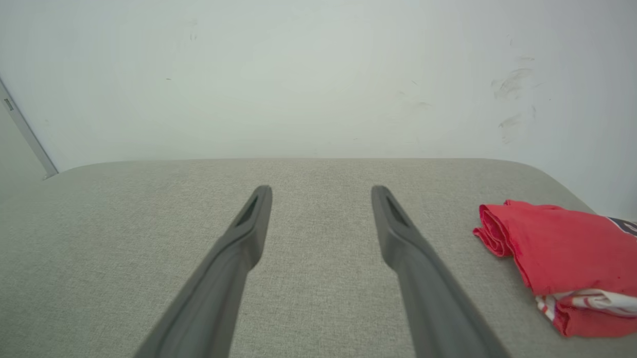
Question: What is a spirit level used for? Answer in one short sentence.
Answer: It is used to check whether a surface is perfectly horizontal or vertical.

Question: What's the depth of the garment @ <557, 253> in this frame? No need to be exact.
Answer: 23 centimetres

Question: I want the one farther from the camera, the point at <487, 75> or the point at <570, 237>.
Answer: the point at <487, 75>

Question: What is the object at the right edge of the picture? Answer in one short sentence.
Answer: It is a bunched-up piece of red fabric with some white on it.

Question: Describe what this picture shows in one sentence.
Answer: Two dark gripper fingers reach over a plain greyish surface in front of a pale, slightly marked wall, with a crumpled red cloth off to one side.

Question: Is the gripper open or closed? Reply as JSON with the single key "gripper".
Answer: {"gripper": "open"}

